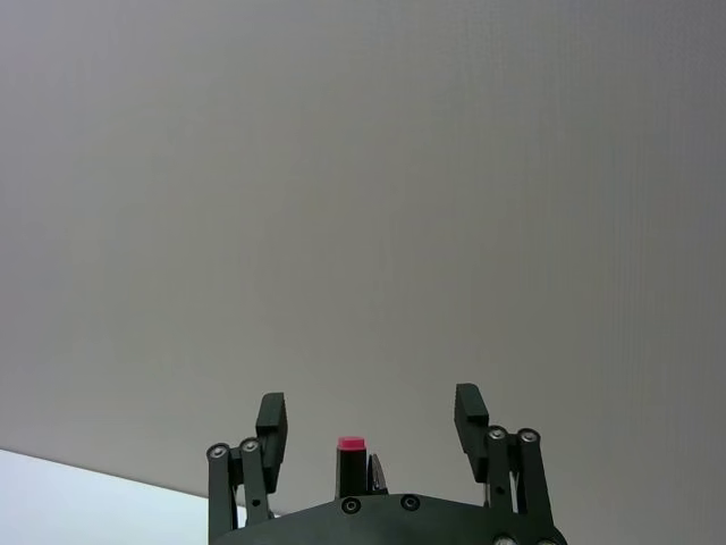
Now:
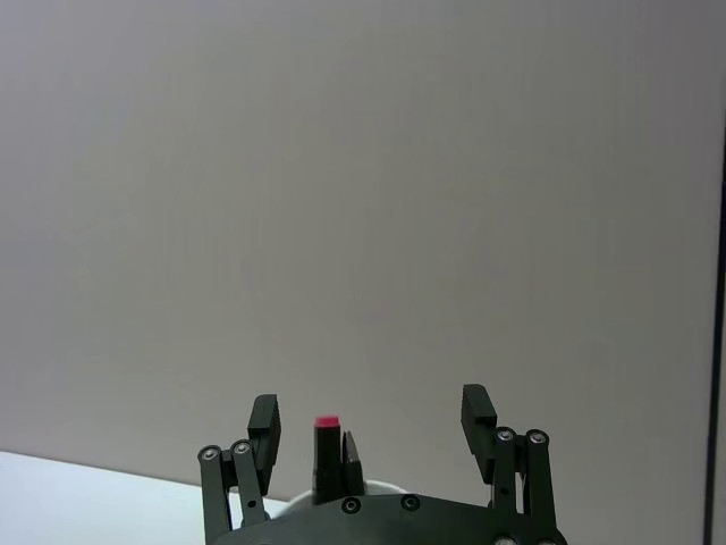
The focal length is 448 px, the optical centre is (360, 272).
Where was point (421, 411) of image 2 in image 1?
[450, 430]
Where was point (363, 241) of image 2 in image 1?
[392, 242]
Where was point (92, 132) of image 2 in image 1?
[105, 120]
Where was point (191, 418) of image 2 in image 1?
[200, 426]
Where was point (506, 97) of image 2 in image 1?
[561, 83]
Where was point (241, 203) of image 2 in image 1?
[259, 199]
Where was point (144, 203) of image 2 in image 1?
[157, 197]
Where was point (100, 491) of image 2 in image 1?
[104, 498]
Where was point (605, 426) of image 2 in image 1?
[660, 457]
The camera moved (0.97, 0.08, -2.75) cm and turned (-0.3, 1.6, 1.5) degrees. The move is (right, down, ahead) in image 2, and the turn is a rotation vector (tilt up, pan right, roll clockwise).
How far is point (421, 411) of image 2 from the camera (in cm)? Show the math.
Match in image 1: (450, 430)
Lens distortion: small
Without the rotation = (450, 430) rotated by (0.3, -1.6, -1.5) degrees = (441, 424)
Disparity in x = 441 - 421 = 20 px
Pixels from centre = 441 - 360 = 81 px
Depth = (focal length * move right - pixels from centre * move ahead) / disparity = (448 * 0.97 - 81 * (-2.75)) / 20 = (434.56 - (-222.75)) / 20 = 657.31 / 20 = 32.9 cm
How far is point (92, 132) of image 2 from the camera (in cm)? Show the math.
Match in image 1: (105, 120)
Lens distortion: small
Without the rotation = (105, 120) rotated by (0.3, -1.6, -1.5) degrees = (84, 122)
Disparity in y = 122 - 132 = -10 px
Pixels from centre = 122 - 272 = -150 px
Depth = (focal length * move down - pixels from centre * move ahead) / disparity = (448 * 0.08 - (-150) * (-2.75)) / (-10) = (35.84 - 412.5) / (-10) = -376.66 / (-10) = 37.7 cm
